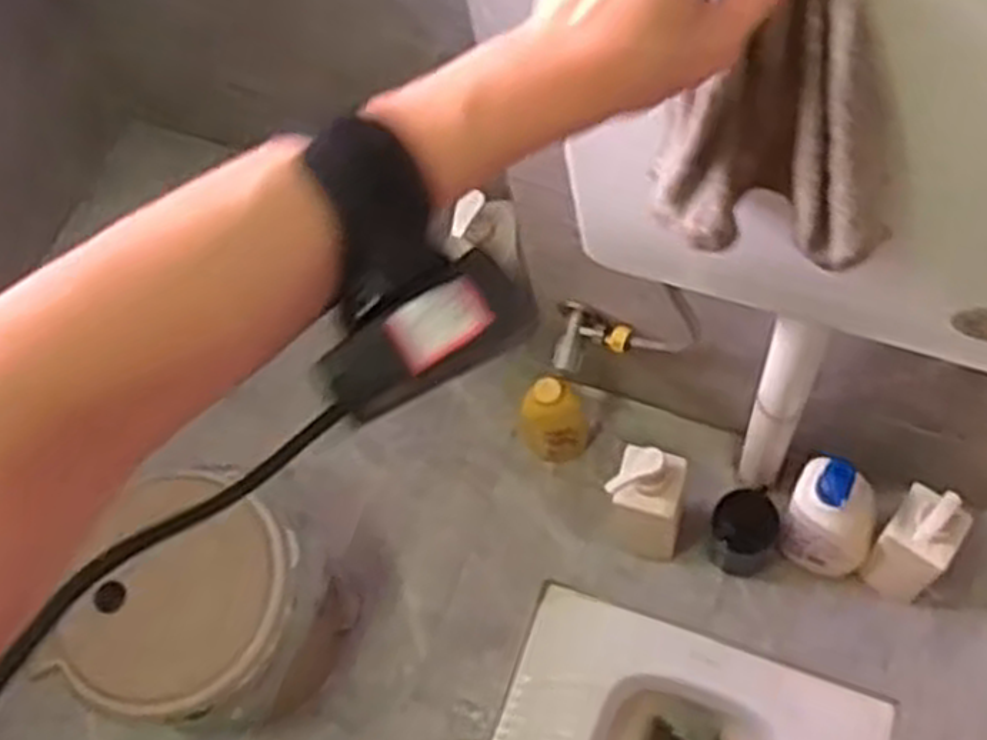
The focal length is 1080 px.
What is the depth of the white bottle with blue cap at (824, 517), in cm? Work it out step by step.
Opposite edges: (830, 456), (830, 579)
Real size ≈ 13.5 cm
Size in the image = 579 - 456 = 123 px
Distance from the camera = focal length · real size / size in the image = 1080 · 13.5 / 123 = 118.5 cm
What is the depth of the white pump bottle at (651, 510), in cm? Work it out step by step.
Opposite edges: (647, 446), (647, 558)
Real size ≈ 12.6 cm
Size in the image = 558 - 446 = 112 px
Distance from the camera = focal length · real size / size in the image = 1080 · 12.6 / 112 = 121.5 cm
